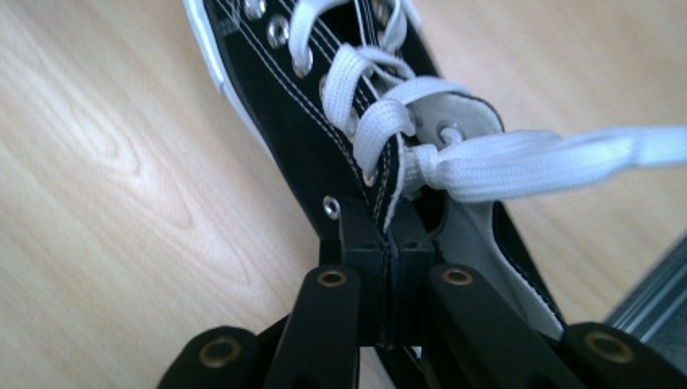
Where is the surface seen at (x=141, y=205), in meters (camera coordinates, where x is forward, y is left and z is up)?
(0.170, 0.098, -0.005)

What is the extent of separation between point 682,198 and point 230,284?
9.35 inches

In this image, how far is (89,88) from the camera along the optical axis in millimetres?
171

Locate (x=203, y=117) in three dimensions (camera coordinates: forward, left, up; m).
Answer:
(0.173, 0.069, 0.038)

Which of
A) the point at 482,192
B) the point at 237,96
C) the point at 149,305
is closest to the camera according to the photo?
the point at 482,192

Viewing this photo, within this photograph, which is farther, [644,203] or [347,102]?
[644,203]

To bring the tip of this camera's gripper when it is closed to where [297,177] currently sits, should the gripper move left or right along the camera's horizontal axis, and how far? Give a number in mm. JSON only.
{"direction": "left", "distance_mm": 24}

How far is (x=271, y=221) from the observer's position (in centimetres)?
17.3

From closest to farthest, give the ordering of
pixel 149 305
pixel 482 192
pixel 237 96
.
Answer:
pixel 482 192
pixel 237 96
pixel 149 305

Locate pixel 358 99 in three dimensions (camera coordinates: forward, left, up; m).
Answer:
(0.095, -0.004, 0.025)

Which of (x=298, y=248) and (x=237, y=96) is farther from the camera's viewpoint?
(x=298, y=248)

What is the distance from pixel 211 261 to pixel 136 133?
2.86 inches

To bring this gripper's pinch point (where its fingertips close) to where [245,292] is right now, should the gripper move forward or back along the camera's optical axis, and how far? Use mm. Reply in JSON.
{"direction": "forward", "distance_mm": 59}

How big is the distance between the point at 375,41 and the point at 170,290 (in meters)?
0.146

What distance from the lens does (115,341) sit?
0.168 m

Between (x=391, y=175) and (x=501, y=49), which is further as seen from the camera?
(x=501, y=49)

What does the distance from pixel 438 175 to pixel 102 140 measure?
0.165 metres

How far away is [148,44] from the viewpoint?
0.173 m

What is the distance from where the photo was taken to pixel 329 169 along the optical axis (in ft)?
0.366

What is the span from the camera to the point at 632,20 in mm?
187

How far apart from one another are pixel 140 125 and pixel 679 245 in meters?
0.282

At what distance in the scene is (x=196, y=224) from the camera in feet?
0.562

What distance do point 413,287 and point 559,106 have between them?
0.513 ft

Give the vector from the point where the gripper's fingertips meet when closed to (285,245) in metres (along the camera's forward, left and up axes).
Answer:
(0.061, 0.037, -0.019)

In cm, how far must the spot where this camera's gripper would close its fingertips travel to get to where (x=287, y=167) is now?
3.2

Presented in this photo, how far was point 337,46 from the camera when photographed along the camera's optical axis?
0.309 ft

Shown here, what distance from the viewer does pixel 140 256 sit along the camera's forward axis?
6.67 inches
